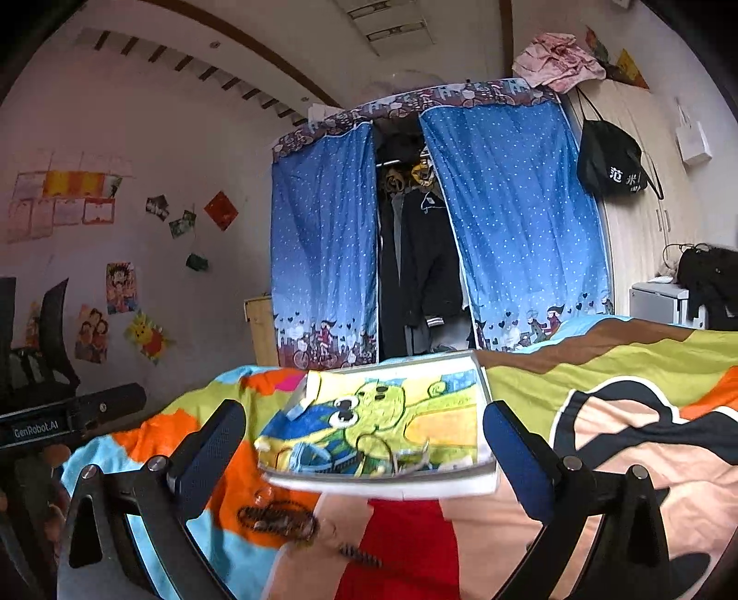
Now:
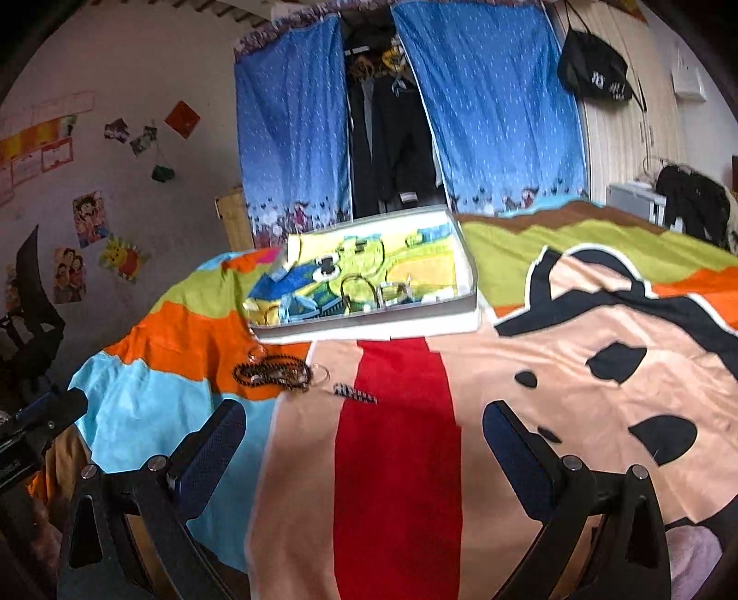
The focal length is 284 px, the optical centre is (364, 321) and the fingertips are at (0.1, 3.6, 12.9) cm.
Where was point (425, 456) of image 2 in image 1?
out of view
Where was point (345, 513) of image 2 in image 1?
out of view
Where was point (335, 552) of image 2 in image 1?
out of view
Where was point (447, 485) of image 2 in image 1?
out of view
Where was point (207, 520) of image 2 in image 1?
out of view
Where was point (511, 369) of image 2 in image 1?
[524, 538]
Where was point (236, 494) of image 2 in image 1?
out of view
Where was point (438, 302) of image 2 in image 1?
[455, 470]
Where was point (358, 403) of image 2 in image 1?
[362, 567]
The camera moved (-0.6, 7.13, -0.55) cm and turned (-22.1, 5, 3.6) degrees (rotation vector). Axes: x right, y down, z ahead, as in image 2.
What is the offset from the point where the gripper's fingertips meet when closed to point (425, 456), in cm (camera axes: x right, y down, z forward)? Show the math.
Match in image 1: out of view, so can't triangulate
Depth by eye: about 22.2 cm
Right of the camera: about 5.3 cm
Down from the camera: about 11.6 cm
From the fingertips = (right, down, depth) - fingertips = (5.3, 11.6, 22.2) - (0.1, 3.6, 12.9) = (5.2, 8.0, 9.3) cm
Between the fingers? no
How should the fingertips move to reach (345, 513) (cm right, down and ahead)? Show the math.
Match in image 1: out of view, so can't triangulate
Depth by eye: about 19.1 cm
Right of the camera: about -1.5 cm
Down from the camera: about 15.5 cm
From the fingertips = (right, down, depth) - fingertips = (-1.5, 15.5, 19.1) - (0.1, 3.6, 12.9) = (-1.6, 11.9, 6.2) cm
Between the fingers? no
